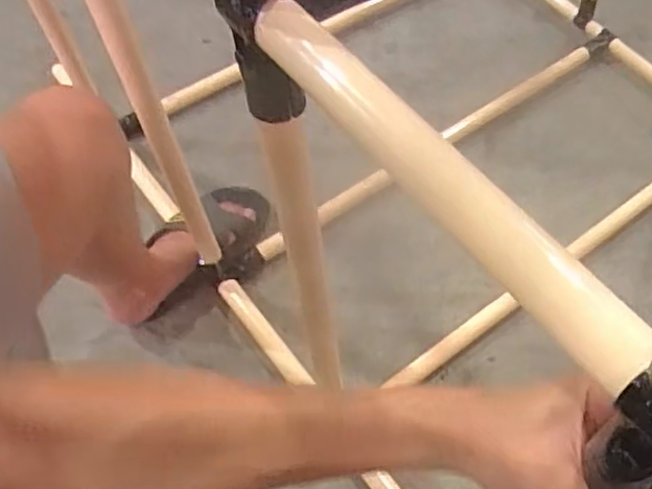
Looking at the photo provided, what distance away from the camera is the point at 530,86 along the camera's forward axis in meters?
1.20

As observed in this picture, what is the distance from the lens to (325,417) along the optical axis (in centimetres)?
34.4

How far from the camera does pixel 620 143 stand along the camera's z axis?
1129mm

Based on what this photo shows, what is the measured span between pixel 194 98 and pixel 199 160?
103mm

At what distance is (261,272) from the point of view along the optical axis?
1.03 metres

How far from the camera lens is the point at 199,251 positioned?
0.98 metres

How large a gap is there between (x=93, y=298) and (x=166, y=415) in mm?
474

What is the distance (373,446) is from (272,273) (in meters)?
0.69

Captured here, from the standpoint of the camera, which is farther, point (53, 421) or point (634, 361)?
point (53, 421)

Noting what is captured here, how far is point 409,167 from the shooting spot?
270mm

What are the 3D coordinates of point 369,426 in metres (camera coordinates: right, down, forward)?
(0.024, 0.089, 0.337)

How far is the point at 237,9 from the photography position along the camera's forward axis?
0.33 meters

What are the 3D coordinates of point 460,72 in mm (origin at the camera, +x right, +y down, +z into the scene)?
(251, -315, 1218)

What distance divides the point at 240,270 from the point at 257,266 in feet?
0.08

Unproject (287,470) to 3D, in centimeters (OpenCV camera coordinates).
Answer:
(-1.5, 11.1, 34.9)

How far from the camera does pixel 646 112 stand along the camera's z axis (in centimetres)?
114.5

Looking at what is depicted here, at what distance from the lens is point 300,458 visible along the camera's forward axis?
13.63 inches

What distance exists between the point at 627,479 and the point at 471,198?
0.12 metres
